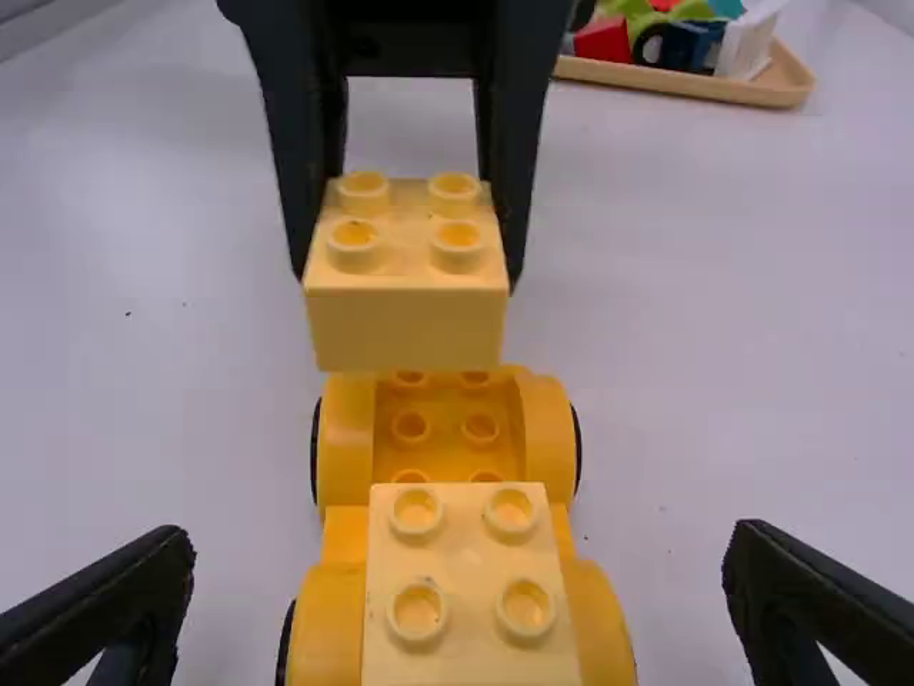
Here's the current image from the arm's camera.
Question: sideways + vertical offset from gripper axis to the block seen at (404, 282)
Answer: The gripper should go 9 millimeters to the left and 44 millimeters up.

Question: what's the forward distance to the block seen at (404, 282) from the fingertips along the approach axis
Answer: About 13 millimeters, forward only.

